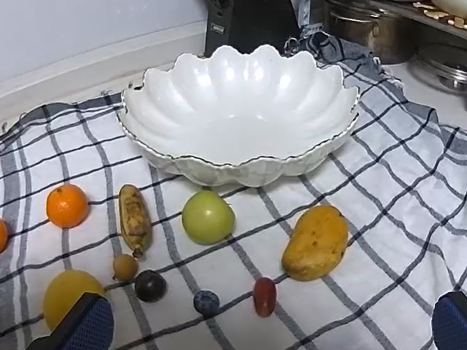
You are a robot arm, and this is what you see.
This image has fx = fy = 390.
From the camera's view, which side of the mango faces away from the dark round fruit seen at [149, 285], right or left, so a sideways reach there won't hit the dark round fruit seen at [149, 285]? Right.
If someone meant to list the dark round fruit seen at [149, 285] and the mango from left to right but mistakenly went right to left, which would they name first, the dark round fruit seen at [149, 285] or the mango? The mango.
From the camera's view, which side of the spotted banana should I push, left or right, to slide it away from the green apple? Right.
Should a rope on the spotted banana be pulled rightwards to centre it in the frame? Yes.
